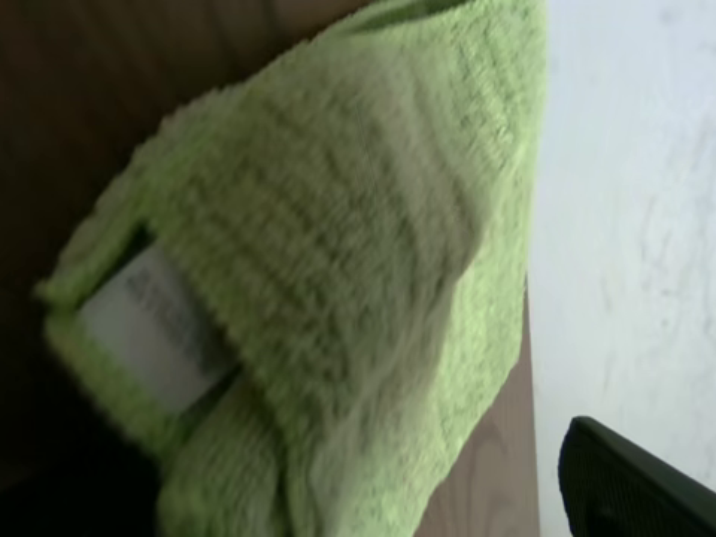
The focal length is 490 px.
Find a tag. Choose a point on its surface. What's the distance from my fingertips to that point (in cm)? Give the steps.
Where the fingertips would meet: at (354, 440), depth ≈ 9.5 cm
Tag: at (143, 315), depth ≈ 6.6 cm
Ahead = object depth - fingertip depth = 6.6 - 9.5 = -2.9 cm
Right of the fingertips ≈ -2.8 cm
Down from the fingertips ≈ -2.7 cm
Straight-line distance = sqrt(ahead^2 + right^2 + down^2) = sqrt((-2.9)^2 + (-2.8)^2 + (-2.7)^2) = 4.9 cm
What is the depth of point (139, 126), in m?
0.083
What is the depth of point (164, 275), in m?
0.066
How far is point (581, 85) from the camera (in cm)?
25.1
